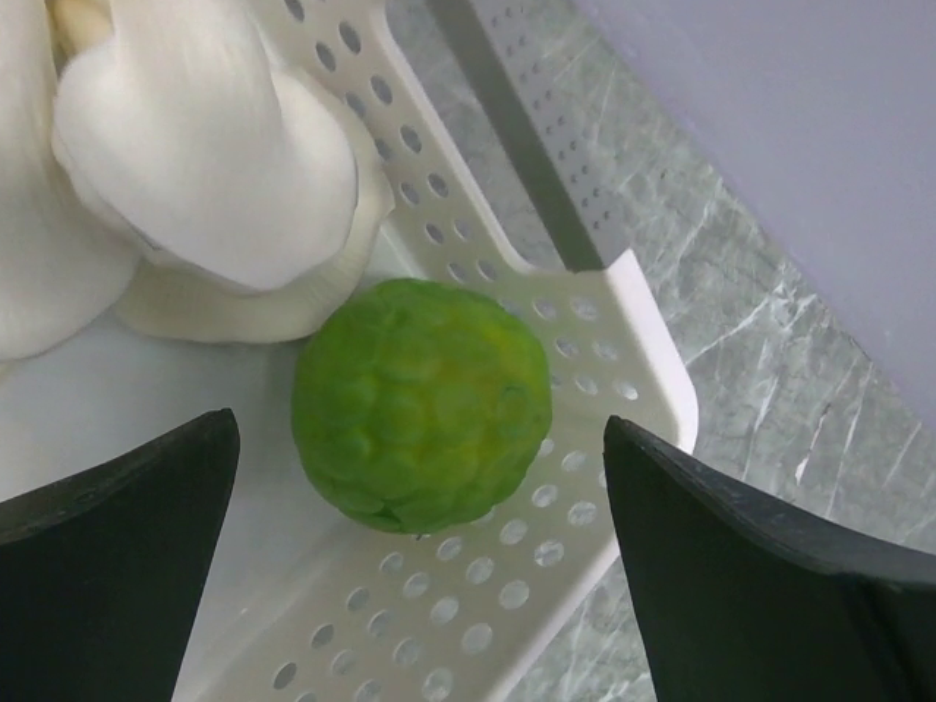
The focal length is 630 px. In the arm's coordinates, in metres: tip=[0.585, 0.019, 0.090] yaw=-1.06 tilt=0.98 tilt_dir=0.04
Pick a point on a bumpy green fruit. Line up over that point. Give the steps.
Bumpy green fruit: pixel (422, 400)
Going straight down, the gripper lands at: (410, 425)
Error right in the picture ≈ 0.002 m
Error up in the picture ≈ 0.006 m
Picture right, in the arm's axes = (cos(yaw), sin(yaw)) = (cos(-1.06), sin(-1.06)) = (0.489, -0.872)
Picture up, in the arm's axes = (-sin(yaw), cos(yaw)) = (0.872, 0.489)
Move = error right · picture right + error up · picture up = 0.002 · (0.489, -0.872) + 0.006 · (0.872, 0.489) = (0.006, 0.001) m
New position = tip + move = (0.585, 0.019) + (0.006, 0.001) = (0.591, 0.020) m
Length of the move = √(0.006² + 0.001²) = 0.006 m
Lined up to begin with (within 0.02 m)? 0.006 < 0.02, so yes
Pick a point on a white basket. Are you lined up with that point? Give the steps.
White basket: pixel (557, 541)
Going straight down, the gripper lands at: (410, 425)
Error right in the picture ≈ 0.039 m
Error up in the picture ≈ -0.033 m
Picture right, in the arm's axes = (cos(yaw), sin(yaw)) = (cos(-1.06), sin(-1.06)) = (0.489, -0.872)
Picture up, in the arm's axes = (-sin(yaw), cos(yaw)) = (0.872, 0.489)
Move = error right · picture right + error up · picture up = 0.039 · (0.489, -0.872) + (-0.033) · (0.872, 0.489) = (-0.010, -0.050) m
New position = tip + move = (0.585, 0.019) + (-0.010, -0.050) = (0.575, -0.031) m
Length of the move = √((-0.010)² + (-0.050)²) = 0.051 m
Lined up (within 0.02 m)? 0.051 ≥ 0.02, so no
